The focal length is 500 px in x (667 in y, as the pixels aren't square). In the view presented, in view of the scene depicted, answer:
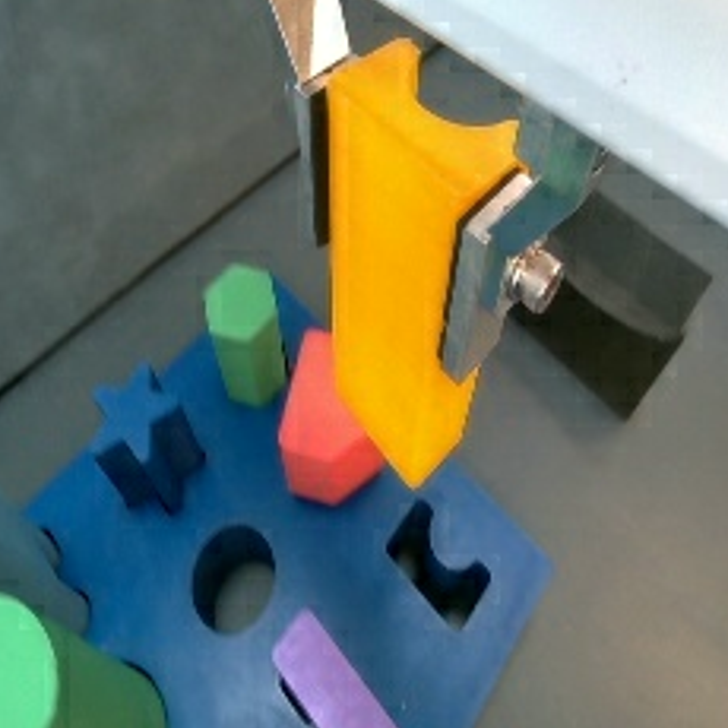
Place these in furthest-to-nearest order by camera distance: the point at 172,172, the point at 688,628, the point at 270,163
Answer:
the point at 270,163 > the point at 172,172 > the point at 688,628

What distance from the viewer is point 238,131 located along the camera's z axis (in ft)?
1.42

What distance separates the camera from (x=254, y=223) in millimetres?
435

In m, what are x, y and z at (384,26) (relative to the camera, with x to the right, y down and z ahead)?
(0.021, -0.257, 0.506)

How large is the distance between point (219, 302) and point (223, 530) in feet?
0.30

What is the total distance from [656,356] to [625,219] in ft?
0.40

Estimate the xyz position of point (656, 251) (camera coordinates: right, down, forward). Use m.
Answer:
(0.229, -0.066, 0.387)

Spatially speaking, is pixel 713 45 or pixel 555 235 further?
pixel 555 235

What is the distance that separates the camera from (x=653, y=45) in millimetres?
65

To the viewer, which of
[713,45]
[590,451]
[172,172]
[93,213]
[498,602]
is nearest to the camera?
[713,45]

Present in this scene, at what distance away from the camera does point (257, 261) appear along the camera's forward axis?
416mm

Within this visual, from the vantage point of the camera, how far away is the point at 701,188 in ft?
0.22

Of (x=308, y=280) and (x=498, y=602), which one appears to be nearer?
(x=498, y=602)

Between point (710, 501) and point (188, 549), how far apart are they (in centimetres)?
33.6

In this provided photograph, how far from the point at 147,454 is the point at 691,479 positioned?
34.6cm

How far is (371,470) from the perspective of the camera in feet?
0.88

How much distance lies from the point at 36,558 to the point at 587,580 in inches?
11.90

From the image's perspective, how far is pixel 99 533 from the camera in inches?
10.40

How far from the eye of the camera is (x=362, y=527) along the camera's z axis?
269 millimetres

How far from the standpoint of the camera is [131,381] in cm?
24.6

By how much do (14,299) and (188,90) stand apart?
18.0 centimetres

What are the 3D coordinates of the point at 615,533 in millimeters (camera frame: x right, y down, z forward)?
(165, 83, 321)

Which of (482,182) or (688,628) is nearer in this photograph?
(482,182)
